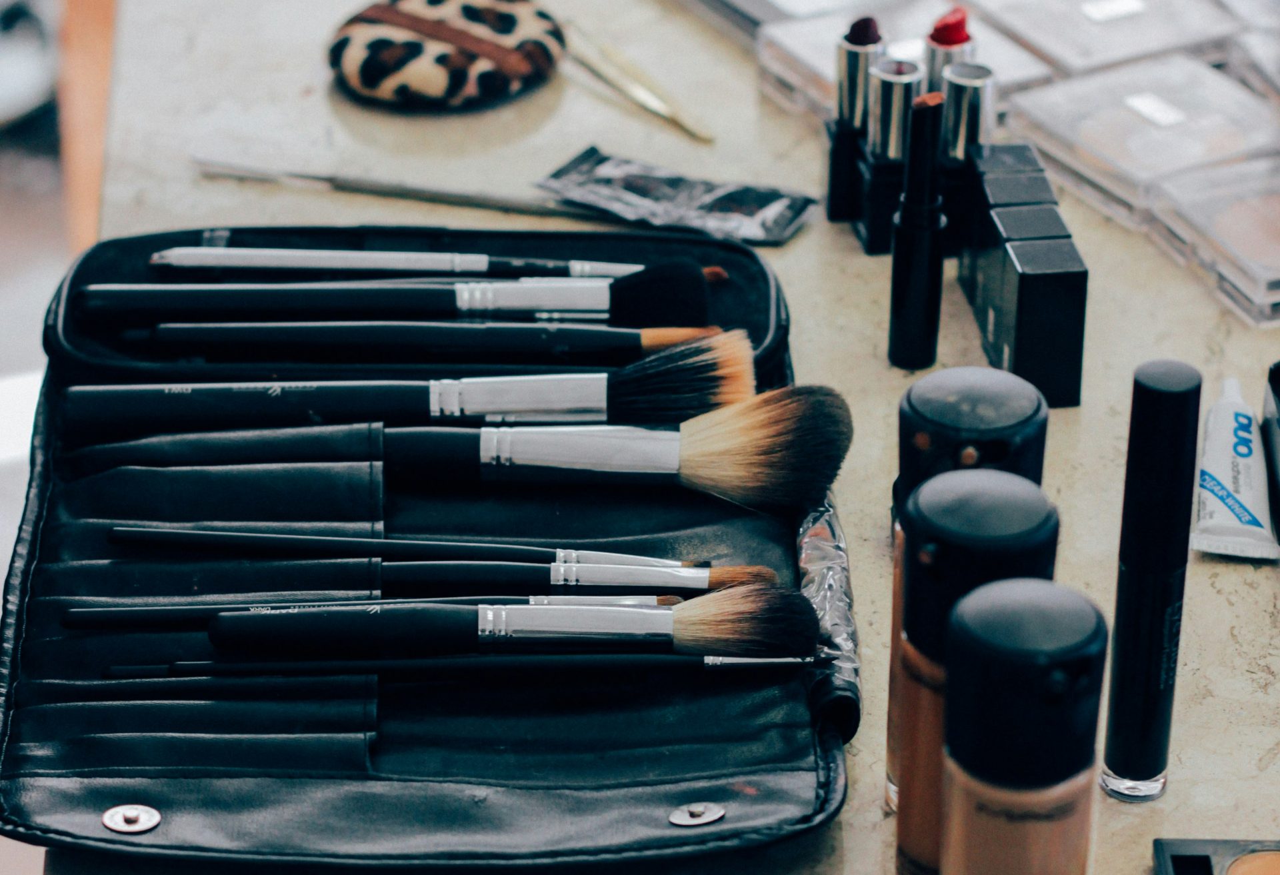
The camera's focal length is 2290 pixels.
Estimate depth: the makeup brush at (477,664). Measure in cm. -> Around 59.4 centimetres.
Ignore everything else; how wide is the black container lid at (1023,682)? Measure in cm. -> Best guess: 4.3 centimetres.
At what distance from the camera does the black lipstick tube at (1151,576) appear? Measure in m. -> I'd say 0.543 metres.
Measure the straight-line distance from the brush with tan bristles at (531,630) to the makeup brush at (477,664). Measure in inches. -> Looks like 0.7 inches.
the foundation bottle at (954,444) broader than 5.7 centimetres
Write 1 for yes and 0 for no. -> 0
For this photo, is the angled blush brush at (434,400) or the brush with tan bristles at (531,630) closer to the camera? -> The brush with tan bristles is nearer.
